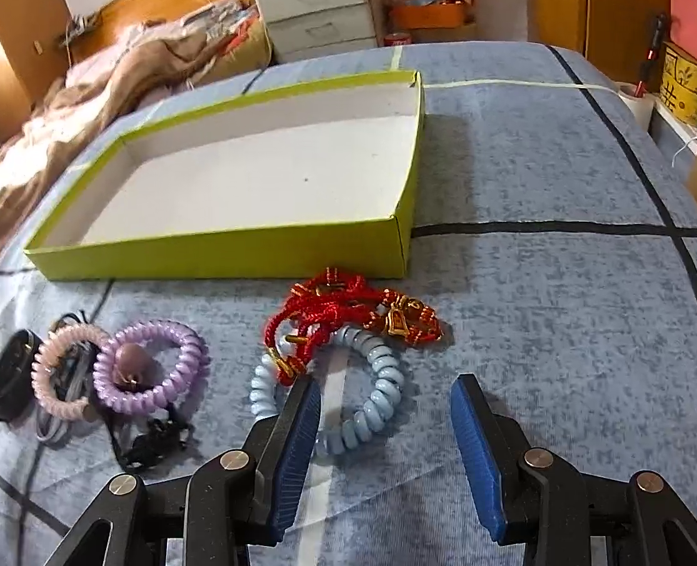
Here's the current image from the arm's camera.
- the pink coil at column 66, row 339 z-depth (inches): 6.3
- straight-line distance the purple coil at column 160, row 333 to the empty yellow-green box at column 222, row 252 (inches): 1.9
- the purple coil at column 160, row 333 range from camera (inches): 6.4
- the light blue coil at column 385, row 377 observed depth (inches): 4.9
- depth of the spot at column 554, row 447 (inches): 3.9
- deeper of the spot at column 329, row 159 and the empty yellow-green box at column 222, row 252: spot at column 329, row 159
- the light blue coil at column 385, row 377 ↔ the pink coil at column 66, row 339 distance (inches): 6.4
